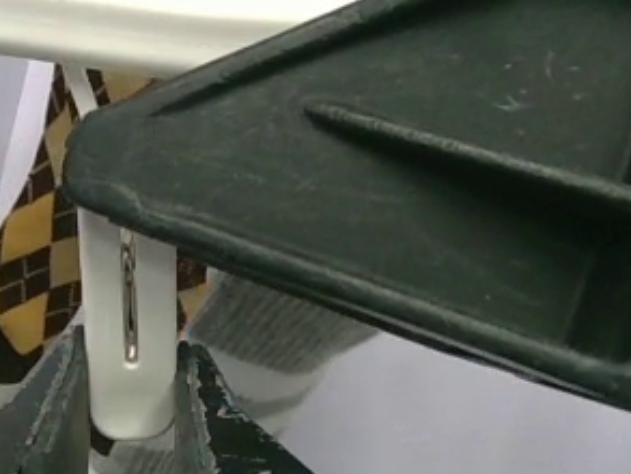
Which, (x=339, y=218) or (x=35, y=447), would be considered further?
(x=339, y=218)

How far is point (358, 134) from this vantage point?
0.385 ft

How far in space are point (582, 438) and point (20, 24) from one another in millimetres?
685

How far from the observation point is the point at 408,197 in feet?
0.39

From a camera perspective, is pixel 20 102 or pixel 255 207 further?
pixel 20 102

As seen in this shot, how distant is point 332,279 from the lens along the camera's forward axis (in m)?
0.11

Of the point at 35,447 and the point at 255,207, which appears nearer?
the point at 35,447

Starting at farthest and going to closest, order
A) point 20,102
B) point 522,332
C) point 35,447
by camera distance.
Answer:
point 20,102
point 522,332
point 35,447

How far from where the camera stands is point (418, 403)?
758 millimetres

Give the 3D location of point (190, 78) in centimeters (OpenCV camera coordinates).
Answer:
(-1.7, -2.2, 11.4)

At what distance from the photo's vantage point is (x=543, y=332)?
0.12m

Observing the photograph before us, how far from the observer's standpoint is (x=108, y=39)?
12.0cm

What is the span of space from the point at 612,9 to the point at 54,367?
9.5 centimetres

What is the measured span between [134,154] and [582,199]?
0.195 feet

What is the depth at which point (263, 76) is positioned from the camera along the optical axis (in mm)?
117

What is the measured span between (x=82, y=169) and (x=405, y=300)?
0.05 metres

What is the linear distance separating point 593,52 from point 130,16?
6.5 centimetres

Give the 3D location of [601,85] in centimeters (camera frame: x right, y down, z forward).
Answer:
(3.9, -2.1, 12.5)

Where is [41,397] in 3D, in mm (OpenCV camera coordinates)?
(-36, 21, 107)

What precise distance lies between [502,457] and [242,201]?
0.68 metres

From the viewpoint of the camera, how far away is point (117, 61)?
12.2 centimetres

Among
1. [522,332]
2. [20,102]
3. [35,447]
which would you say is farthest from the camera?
[20,102]

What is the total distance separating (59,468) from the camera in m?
0.09
